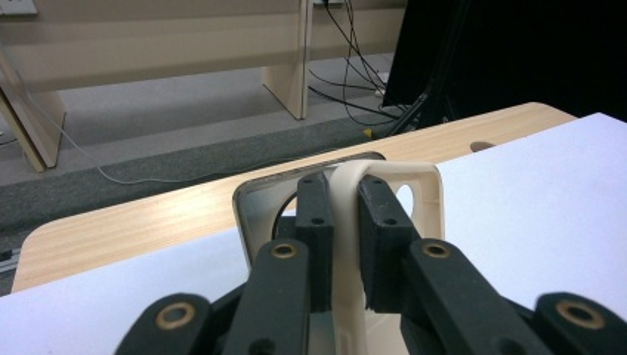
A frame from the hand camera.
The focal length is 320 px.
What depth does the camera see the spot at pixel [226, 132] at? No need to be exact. 1.7 meters
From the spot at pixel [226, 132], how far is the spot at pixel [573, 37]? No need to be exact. 1.4 meters
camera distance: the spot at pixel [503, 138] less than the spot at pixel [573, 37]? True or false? True
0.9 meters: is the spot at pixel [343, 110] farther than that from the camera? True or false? True
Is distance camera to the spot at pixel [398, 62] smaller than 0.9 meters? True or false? False
